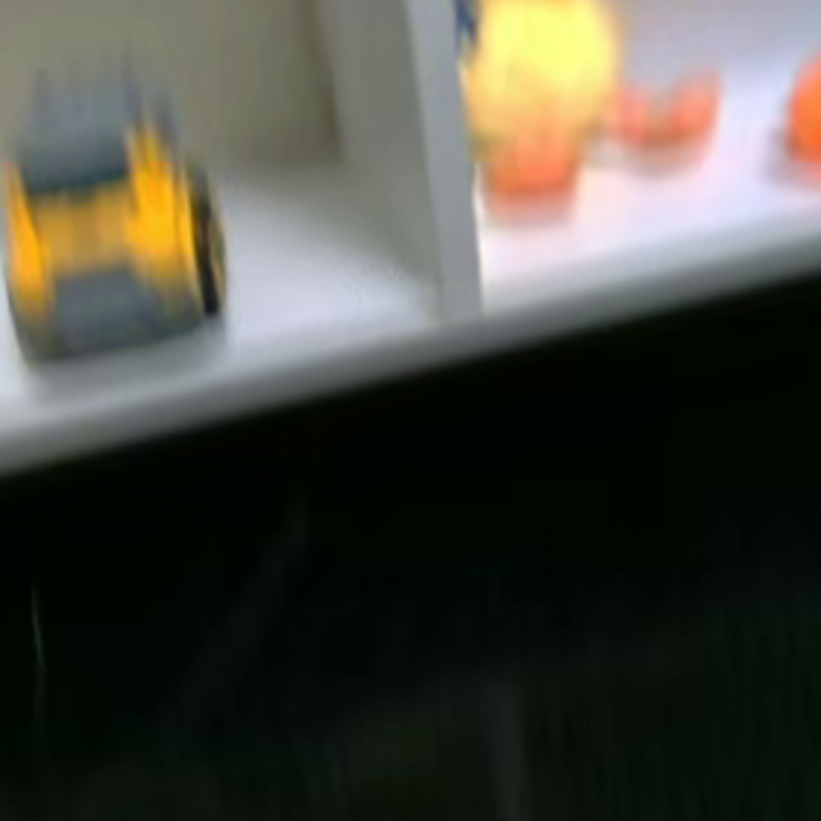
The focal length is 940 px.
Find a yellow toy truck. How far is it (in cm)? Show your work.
Pixel: (111, 212)
Endpoints: (101, 86), (121, 345)
Size in pixels = sqrt((121 - 101)^2 + (345 - 86)^2) = 260 px
Physical size ≈ 7.8 cm
Depth = focal length * physical size / size in pixels = 940 * 7.8 / 260 = 28.2 cm
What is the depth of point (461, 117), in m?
0.257
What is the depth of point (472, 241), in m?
0.279
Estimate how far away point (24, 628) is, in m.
0.345
